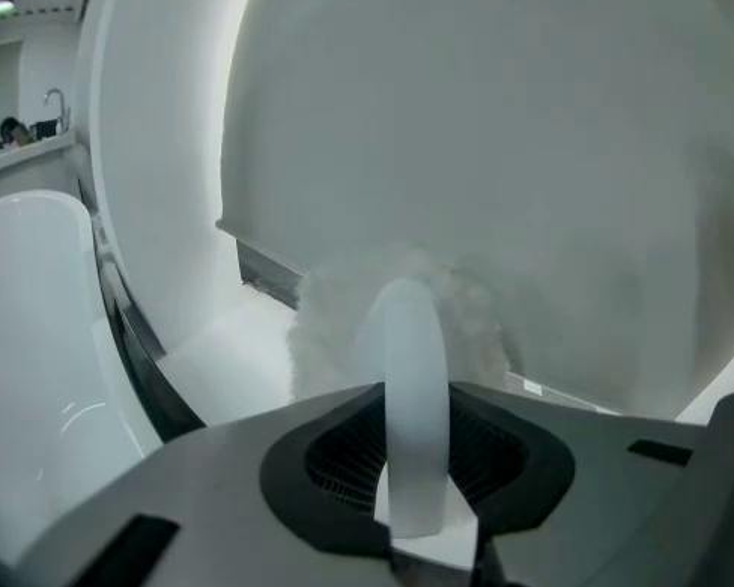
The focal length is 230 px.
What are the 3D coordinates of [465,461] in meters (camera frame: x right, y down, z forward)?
(0.036, 0.068, 0.074)

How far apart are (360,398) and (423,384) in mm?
26

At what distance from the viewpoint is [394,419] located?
8.7 centimetres

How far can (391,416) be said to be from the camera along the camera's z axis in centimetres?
8.7

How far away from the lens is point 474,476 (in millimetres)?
70

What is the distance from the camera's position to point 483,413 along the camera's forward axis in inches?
2.70

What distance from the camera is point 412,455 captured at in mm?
83

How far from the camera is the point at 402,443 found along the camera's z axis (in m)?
0.084

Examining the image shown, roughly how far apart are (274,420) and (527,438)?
0.081 metres

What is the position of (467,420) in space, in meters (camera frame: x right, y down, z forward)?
(0.036, 0.049, 0.075)

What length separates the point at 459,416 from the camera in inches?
3.12

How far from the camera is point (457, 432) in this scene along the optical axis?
0.079m

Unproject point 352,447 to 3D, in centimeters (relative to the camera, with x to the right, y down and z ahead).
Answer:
(-0.7, 5.7, 7.7)

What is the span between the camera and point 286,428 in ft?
0.231
